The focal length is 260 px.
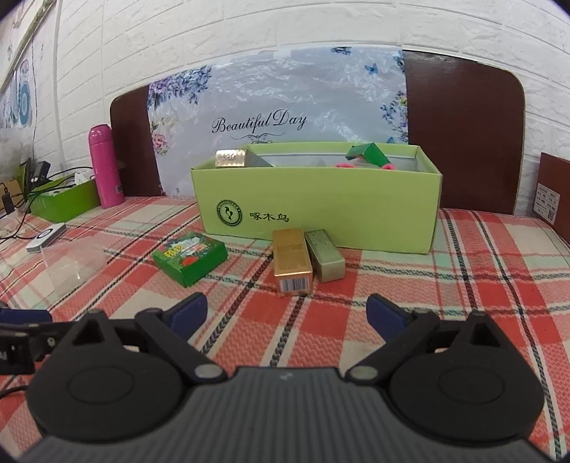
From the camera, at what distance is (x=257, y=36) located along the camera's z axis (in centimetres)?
36.5

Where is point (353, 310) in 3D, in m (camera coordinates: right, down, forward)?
(0.054, 0.064, 0.199)

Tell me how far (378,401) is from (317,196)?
0.23 m

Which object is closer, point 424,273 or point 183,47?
point 424,273

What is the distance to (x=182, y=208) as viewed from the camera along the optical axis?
43.3 cm

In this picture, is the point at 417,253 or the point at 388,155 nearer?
the point at 417,253

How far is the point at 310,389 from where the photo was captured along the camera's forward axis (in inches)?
1.99

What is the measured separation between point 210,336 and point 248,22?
1.564 ft

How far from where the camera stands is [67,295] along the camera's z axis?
0.22 meters

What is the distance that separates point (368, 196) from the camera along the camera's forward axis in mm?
244

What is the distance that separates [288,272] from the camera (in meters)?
0.21

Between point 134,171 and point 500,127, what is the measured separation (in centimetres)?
74.0

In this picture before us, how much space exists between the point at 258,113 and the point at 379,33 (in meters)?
0.24

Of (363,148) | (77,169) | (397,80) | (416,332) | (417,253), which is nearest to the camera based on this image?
(416,332)

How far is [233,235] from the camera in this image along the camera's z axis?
32.3 cm

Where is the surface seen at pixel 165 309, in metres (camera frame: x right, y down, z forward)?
(-0.107, 0.071, 0.213)

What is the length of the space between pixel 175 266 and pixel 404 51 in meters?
0.41

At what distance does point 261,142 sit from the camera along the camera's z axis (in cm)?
42.6

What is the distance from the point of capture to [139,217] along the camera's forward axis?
16.33 inches

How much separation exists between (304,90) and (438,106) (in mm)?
206

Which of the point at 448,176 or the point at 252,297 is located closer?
the point at 252,297

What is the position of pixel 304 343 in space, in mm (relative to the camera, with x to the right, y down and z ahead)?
(13, 79, 174)

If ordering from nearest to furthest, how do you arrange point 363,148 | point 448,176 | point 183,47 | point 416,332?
point 416,332 < point 363,148 < point 448,176 < point 183,47
